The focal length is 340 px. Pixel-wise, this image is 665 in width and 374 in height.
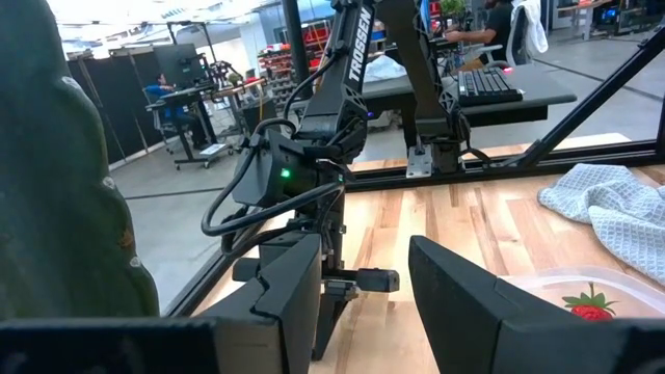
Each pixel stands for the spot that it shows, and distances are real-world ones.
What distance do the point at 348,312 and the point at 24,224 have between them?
1.533 ft

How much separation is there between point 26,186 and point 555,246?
0.684 m

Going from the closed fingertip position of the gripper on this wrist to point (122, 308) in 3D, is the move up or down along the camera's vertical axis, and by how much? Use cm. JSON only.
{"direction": "down", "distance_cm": 3.6}

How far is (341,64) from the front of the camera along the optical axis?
1.252 ft

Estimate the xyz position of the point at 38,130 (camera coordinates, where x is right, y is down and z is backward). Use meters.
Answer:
(-0.114, -0.023, -0.128)

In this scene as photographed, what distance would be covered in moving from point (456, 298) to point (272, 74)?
5814 mm

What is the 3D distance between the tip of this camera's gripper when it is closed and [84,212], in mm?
120

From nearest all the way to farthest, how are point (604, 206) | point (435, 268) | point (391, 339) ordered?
point (435, 268) → point (391, 339) → point (604, 206)

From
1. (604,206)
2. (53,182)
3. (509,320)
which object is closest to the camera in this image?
(509,320)

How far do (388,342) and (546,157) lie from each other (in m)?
0.731

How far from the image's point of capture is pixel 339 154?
1.220 feet

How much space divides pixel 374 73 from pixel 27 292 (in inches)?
65.48

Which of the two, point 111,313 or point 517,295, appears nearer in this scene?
point 517,295

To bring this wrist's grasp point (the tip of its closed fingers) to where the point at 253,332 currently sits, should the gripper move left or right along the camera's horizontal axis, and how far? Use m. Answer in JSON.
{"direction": "left", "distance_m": 0.021}

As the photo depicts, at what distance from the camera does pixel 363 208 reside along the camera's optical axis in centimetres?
88.1

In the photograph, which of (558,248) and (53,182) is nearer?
(53,182)

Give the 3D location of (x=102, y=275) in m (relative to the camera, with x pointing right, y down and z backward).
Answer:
(-0.104, 0.039, -0.149)

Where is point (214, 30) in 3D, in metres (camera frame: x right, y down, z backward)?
(-1.890, -2.496, -5.235)

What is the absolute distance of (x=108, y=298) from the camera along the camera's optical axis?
5.97 inches

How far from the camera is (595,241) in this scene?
0.571m

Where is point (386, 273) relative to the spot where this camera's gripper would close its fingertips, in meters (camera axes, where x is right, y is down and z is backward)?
(0.048, 0.077, -0.276)

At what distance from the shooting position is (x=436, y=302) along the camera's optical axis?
0.083 metres

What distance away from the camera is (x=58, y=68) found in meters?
0.126

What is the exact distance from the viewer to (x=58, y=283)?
0.459 ft

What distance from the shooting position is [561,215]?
65.9 cm

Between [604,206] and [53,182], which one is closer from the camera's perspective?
[53,182]

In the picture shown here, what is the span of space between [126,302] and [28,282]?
0.038 meters
